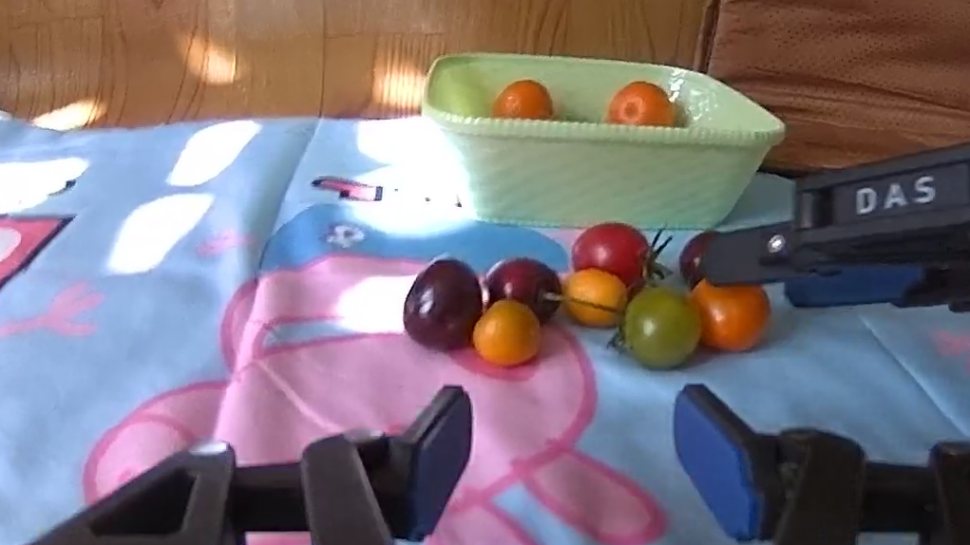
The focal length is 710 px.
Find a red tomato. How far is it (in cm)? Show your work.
Location: (607, 247)
Edges: (577, 239), (649, 263)
Size in pixels = √((649 − 577)² + (263 − 239)²) = 76 px
Real size ≈ 2.9 cm
Depth = focal length × real size ÷ size in pixels = 710 × 2.9 ÷ 76 = 27.1 cm
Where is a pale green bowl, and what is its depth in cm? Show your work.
Location: (576, 170)
Edges: (445, 136), (767, 152)
Size in pixels = √((767 − 445)² + (152 − 136)²) = 322 px
Real size ≈ 14.7 cm
Depth = focal length × real size ÷ size in pixels = 710 × 14.7 ÷ 322 = 32.4 cm
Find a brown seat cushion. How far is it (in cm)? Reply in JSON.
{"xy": [882, 11], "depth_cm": 53.7}
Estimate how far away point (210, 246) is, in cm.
27.5
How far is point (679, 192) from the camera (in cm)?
32.9
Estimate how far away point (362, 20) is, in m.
0.48
